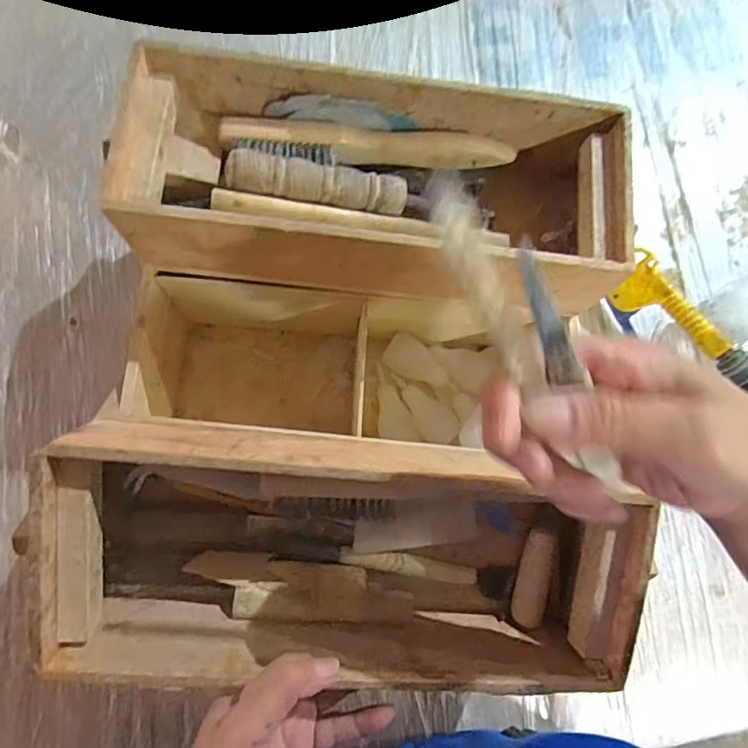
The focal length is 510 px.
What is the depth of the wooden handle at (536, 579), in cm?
33.3
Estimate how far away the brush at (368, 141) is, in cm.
34.6
